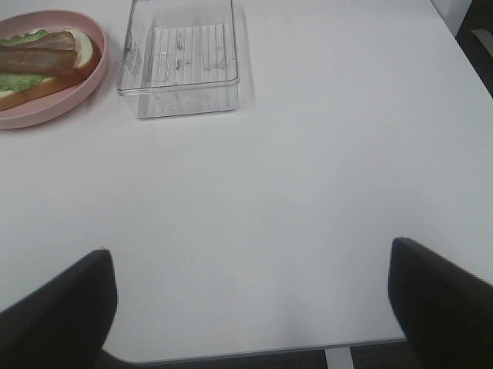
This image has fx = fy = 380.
What's the depth to the plate located at x=38, y=111? I need it in centimeters. Number only.
Answer: 42.9
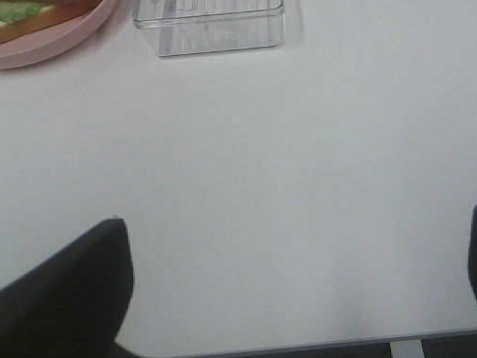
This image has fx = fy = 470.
What's the depth to the plate located at x=42, y=45? I need it in centimeters. Number only.
Answer: 43.0
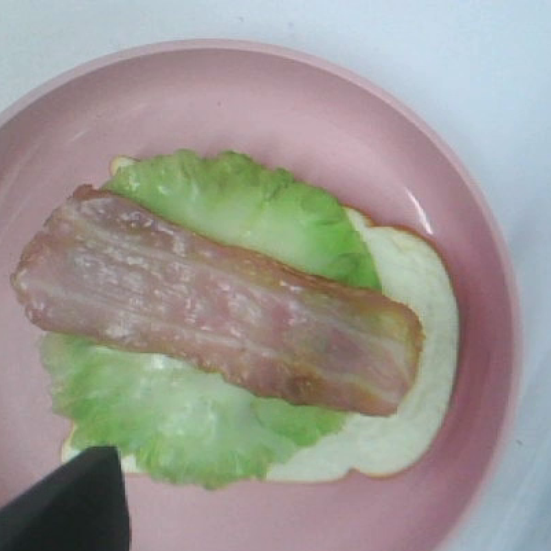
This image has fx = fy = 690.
What's the depth to the bacon strip located at x=114, y=275? I need it in centimeters. Number only.
Answer: 22.8
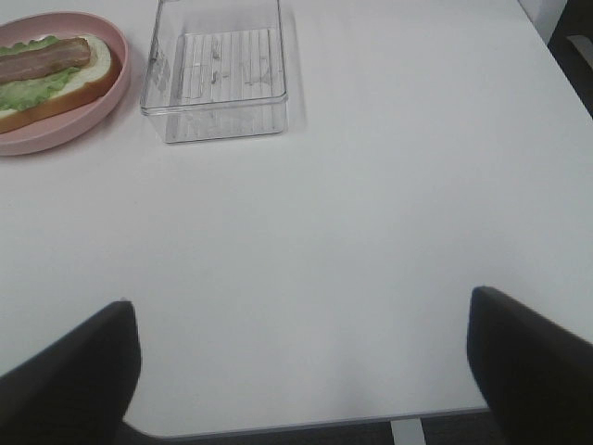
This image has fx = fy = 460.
What's the depth to the plate located at x=46, y=133? I need it in centimeters. Number only.
Answer: 42.9
